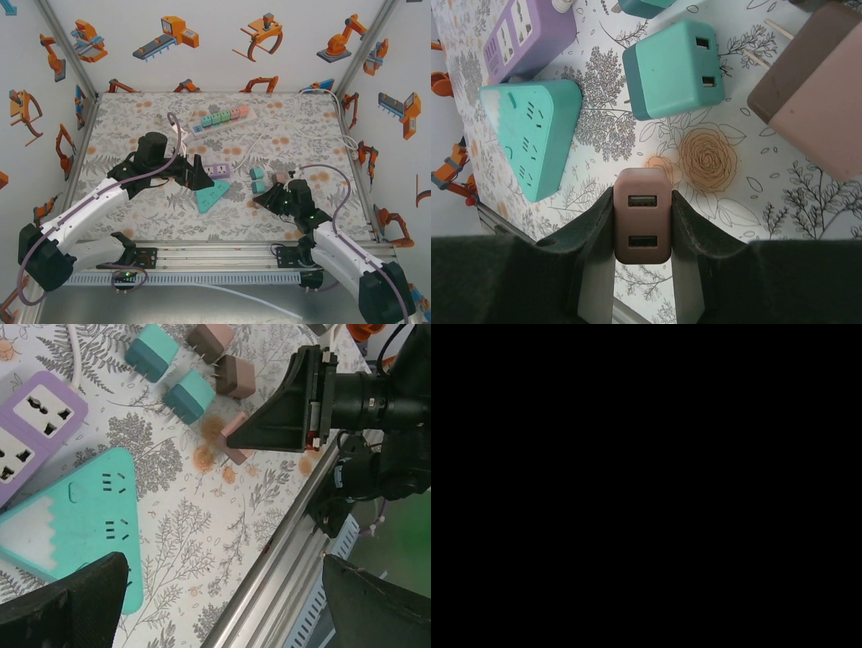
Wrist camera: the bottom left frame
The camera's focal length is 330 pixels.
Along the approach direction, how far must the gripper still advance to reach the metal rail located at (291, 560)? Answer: The metal rail located at (291, 560) is 16.7 cm ahead.
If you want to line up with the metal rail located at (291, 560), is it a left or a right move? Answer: Right for the metal rail located at (291, 560).
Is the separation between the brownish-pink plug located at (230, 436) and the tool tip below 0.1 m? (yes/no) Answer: No
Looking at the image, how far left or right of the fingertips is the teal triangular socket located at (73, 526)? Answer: Approximately 12.0 cm to the left.
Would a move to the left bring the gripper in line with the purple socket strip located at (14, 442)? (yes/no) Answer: Yes
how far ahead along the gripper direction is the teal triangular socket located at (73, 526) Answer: That'd be 8.0 cm.
